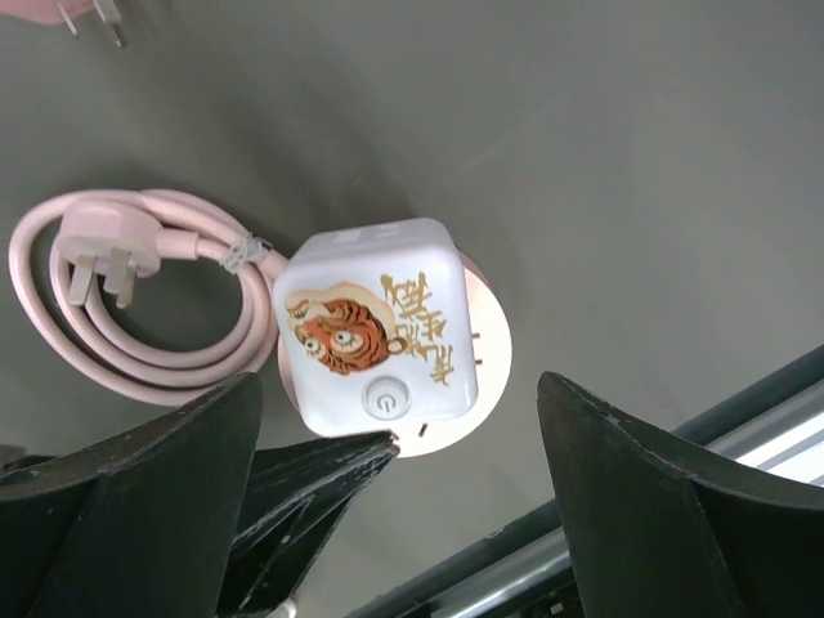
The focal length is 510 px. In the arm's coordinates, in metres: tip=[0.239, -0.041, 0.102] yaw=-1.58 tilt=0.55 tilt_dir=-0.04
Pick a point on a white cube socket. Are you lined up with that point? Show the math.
White cube socket: at (370, 299)
Going straight down, the gripper lands at: (399, 376)
Gap right in the image ≈ -0.008 m
Gap up in the image ≈ 0.024 m
Image right, in the arm's axes = (cos(yaw), sin(yaw)) = (cos(-1.58), sin(-1.58)) = (-0.009, -1.000)
Image up, in the arm's axes = (-sin(yaw), cos(yaw)) = (1.000, -0.009)
Move = gap right × image right + gap up × image up = -0.008 × (-0.009, -1.000) + 0.024 × (1.000, -0.009) = (0.024, 0.008) m
Goal = tip + move = (0.239, -0.041) + (0.024, 0.008) = (0.263, -0.033) m
Length of the move = √(0.024² + 0.008²) = 0.025 m
Lined up (within 0.02 m)? 0.025 ≥ 0.02, so no
